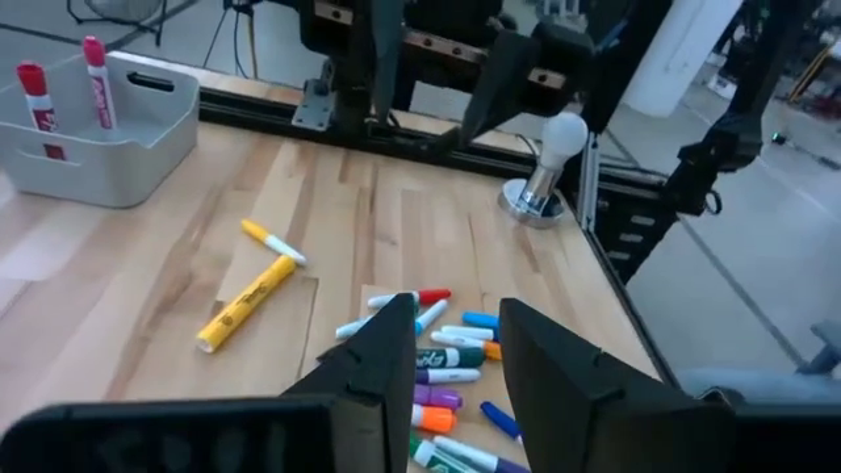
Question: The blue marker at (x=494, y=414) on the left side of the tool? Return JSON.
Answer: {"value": false}

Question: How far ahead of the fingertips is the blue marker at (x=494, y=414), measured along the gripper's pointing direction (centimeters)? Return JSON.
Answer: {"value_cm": 18.7}

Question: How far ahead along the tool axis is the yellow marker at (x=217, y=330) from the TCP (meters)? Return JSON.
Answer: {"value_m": 0.200}

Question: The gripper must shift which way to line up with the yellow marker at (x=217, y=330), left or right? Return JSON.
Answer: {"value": "left"}

